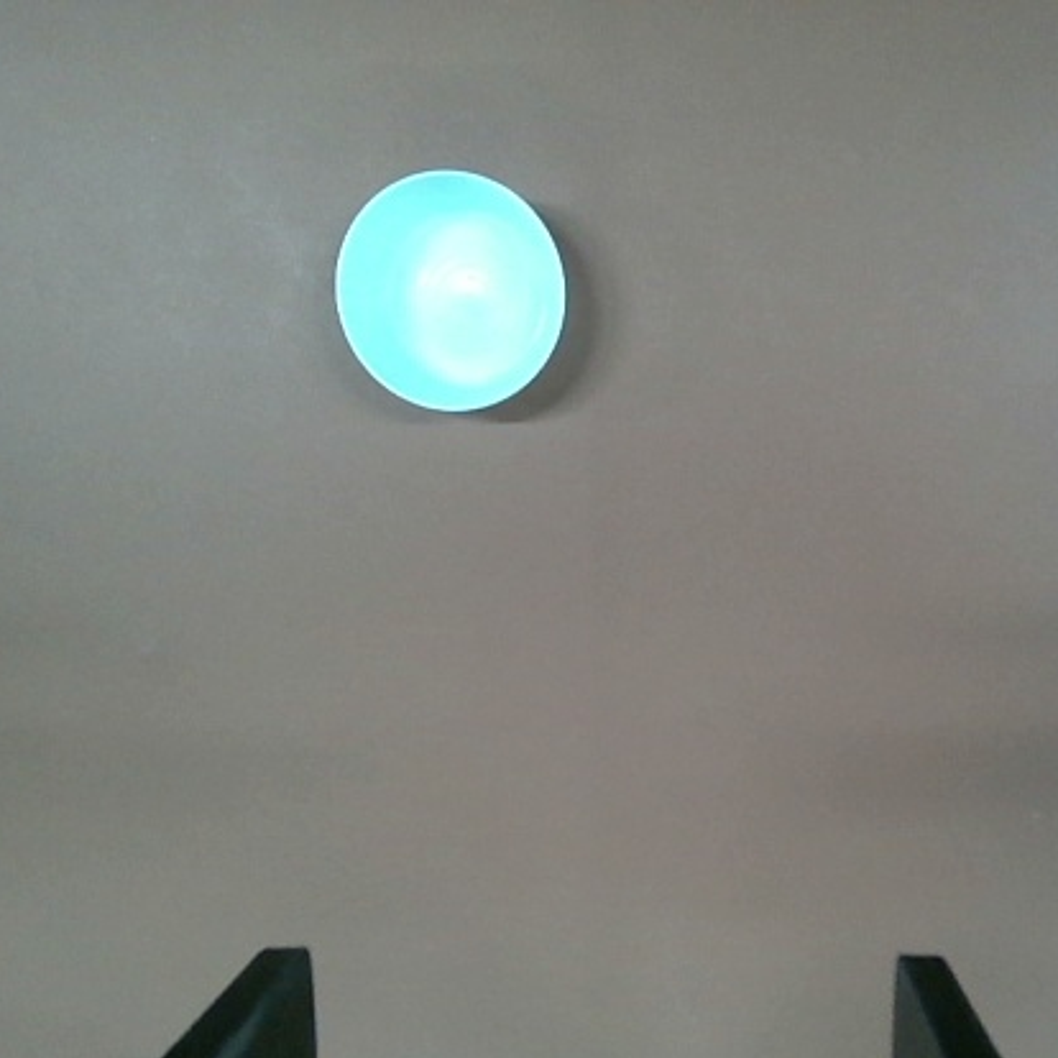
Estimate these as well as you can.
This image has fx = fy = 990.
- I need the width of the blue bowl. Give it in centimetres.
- 12.1cm.
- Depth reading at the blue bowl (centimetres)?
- 54.3cm.
